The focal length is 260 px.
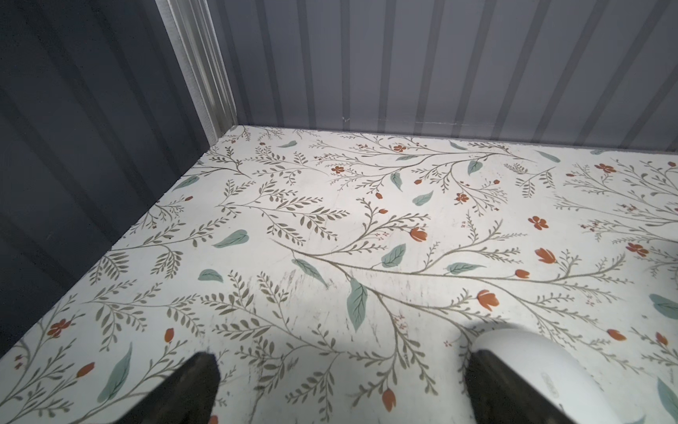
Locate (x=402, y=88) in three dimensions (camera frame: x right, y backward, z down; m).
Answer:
(0.089, -0.376, -0.163)

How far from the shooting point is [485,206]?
26.9cm

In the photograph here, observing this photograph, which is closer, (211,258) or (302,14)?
(211,258)

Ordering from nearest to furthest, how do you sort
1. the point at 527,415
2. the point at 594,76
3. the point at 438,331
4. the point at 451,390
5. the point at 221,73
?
the point at 527,415
the point at 451,390
the point at 438,331
the point at 594,76
the point at 221,73

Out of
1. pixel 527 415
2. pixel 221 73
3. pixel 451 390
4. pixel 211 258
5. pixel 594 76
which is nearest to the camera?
pixel 527 415

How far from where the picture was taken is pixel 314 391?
161 mm

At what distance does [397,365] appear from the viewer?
16.9 cm

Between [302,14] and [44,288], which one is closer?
[44,288]

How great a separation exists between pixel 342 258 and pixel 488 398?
0.507 feet

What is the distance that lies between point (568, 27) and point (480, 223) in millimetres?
248

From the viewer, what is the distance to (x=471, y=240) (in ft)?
0.783

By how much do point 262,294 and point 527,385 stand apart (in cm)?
17.6

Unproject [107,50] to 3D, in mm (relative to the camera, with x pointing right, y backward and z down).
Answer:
(-238, -272, -155)

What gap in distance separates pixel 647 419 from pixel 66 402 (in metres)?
0.338

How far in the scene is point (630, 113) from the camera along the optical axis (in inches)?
13.48

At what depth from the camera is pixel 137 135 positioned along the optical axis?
0.314 meters

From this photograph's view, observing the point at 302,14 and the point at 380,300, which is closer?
the point at 380,300

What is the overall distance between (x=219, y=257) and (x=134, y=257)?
7.8cm

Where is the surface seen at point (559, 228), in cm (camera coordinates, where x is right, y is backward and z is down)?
(20.4, -24.5, 1.4)

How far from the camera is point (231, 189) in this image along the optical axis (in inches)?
11.91

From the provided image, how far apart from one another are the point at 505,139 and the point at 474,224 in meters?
0.215

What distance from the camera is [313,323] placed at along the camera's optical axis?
0.190 meters

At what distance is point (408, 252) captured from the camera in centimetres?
23.2
